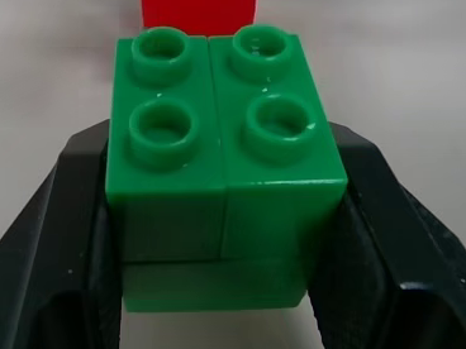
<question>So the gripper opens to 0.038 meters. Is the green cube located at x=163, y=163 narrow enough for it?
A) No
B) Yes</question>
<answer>B</answer>
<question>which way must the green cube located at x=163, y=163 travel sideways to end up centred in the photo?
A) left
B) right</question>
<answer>B</answer>
